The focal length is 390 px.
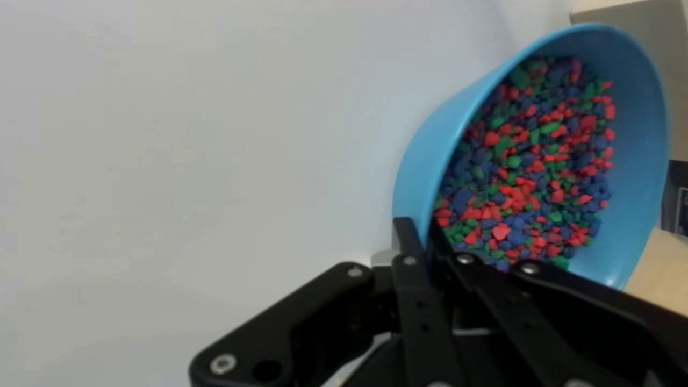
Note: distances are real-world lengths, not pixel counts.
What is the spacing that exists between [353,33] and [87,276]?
6.17 inches

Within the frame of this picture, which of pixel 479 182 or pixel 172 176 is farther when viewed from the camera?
pixel 479 182

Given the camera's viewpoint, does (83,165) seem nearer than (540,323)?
No

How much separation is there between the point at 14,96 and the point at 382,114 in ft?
0.49

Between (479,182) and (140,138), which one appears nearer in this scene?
(140,138)

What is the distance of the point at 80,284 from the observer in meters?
0.16

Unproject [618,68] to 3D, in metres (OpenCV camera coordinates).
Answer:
(0.135, -0.064, 0.196)

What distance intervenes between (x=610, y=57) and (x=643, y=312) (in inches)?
5.63

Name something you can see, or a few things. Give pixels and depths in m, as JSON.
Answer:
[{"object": "blue bowl", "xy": [636, 161], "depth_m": 0.220}]

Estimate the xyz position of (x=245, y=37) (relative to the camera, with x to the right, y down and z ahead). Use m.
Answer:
(-0.042, -0.066, 0.165)

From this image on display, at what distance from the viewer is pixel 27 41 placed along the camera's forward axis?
13.3 cm

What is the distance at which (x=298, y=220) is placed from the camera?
0.20m

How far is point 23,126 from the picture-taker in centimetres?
13.9

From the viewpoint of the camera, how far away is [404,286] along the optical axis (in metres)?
0.11

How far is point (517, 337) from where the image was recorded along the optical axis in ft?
0.28

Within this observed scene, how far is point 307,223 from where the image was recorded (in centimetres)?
20.2

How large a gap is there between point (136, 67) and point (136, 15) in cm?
1.8

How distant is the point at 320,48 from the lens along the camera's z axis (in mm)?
181
